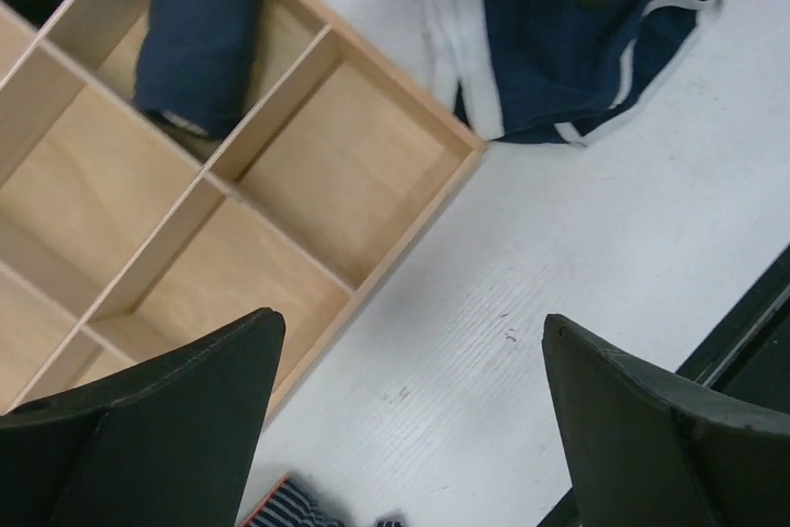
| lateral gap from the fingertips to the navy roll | Left 0.120 meters. |
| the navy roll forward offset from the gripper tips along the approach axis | 0.167 meters. |
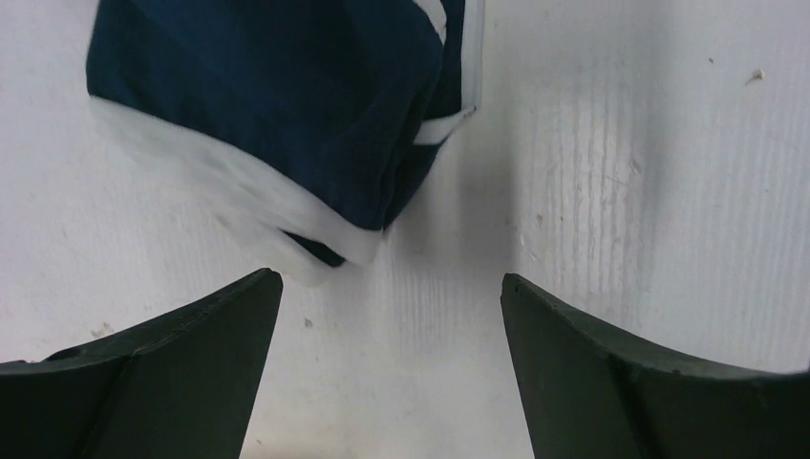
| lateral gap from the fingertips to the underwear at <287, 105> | Left 0.042 meters. |
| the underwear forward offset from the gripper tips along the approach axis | 0.061 meters. |
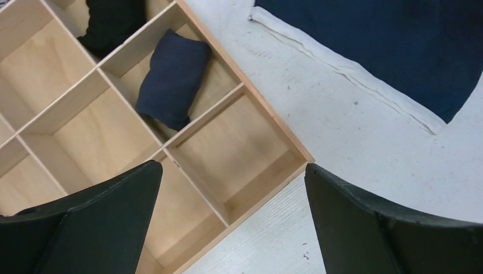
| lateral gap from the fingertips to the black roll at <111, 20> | Left 0.141 meters. |
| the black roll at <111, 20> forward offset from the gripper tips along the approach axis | 0.192 meters. |
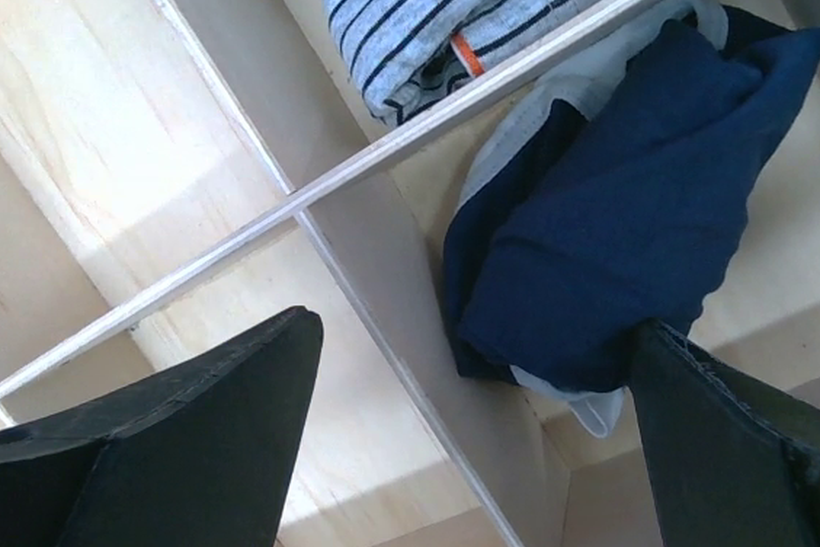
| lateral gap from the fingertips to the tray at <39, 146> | Left 0.135 meters. |
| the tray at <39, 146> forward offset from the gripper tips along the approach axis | 0.065 meters. |
